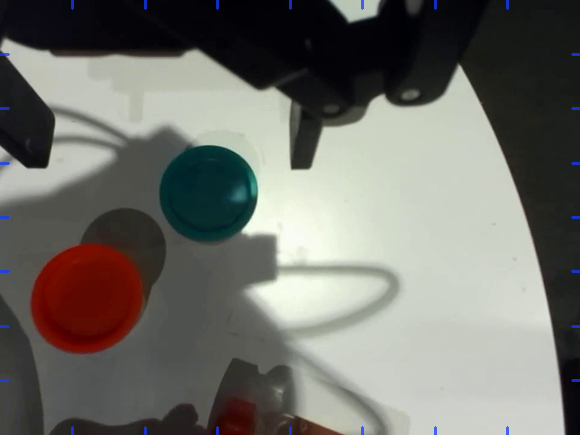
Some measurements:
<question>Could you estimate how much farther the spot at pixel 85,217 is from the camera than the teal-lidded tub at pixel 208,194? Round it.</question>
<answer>4 cm</answer>
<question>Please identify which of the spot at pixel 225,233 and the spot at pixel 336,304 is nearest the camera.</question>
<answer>the spot at pixel 225,233</answer>
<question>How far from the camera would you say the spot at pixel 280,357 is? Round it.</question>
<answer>26 cm</answer>
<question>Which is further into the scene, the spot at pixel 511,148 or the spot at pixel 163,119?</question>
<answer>the spot at pixel 511,148</answer>
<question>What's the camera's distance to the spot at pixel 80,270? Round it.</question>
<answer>21 cm</answer>
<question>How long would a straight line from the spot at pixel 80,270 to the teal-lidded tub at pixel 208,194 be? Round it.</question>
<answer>7 cm</answer>
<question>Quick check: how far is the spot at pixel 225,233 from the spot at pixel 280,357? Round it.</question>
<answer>9 cm</answer>
